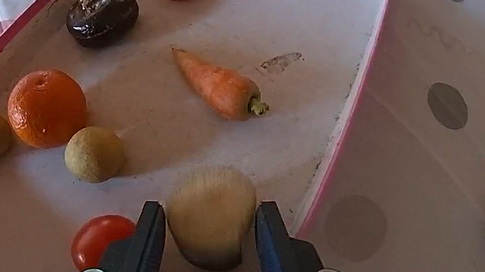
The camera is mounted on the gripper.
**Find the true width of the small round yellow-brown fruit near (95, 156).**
about 2.5 centimetres

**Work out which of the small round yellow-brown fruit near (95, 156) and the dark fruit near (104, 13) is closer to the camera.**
the small round yellow-brown fruit

